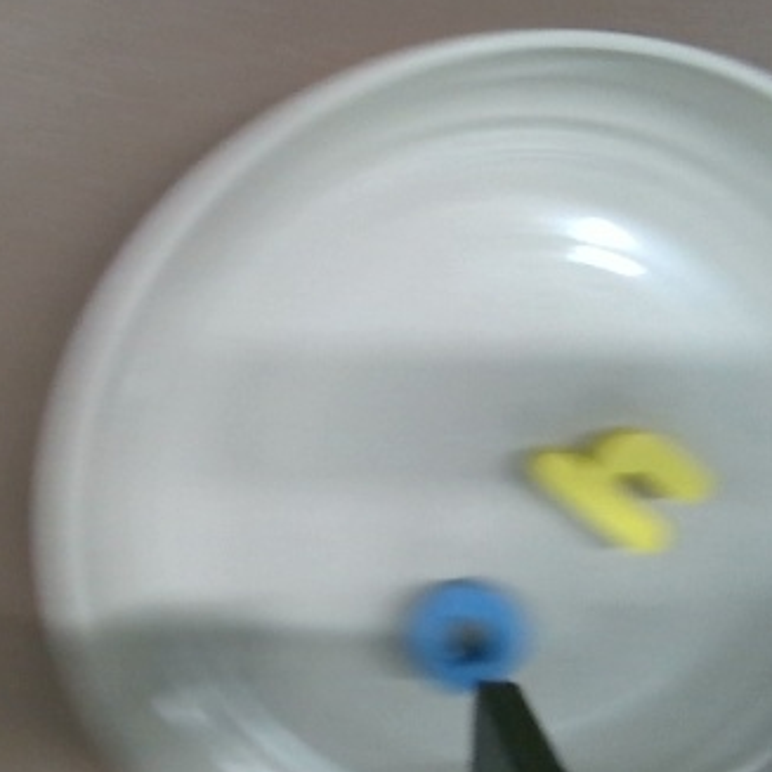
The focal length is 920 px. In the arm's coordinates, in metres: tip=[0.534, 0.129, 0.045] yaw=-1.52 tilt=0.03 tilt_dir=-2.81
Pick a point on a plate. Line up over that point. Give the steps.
Plate: at (487, 251)
Where the gripper would land: (228, 614)
Gap right in the image ≈ 0.057 m
Gap up in the image ≈ 0.080 m
Image right, in the arm's axes = (cos(yaw), sin(yaw)) = (cos(-1.52), sin(-1.52)) = (0.051, -0.999)
Image up, in the arm's axes = (-sin(yaw), cos(yaw)) = (0.999, 0.051)
Move = gap right × image right + gap up × image up = 0.057 × (0.051, -0.999) + 0.080 × (0.999, 0.051) = (0.083, -0.053) m
Goal = tip + move = (0.534, 0.129) + (0.083, -0.053) = (0.617, 0.076) m
Distance to move = √(0.083² + (-0.053)²) = 0.098 m
Lined up before moving (within 0.02 m)? 0.098 ≥ 0.02, so no
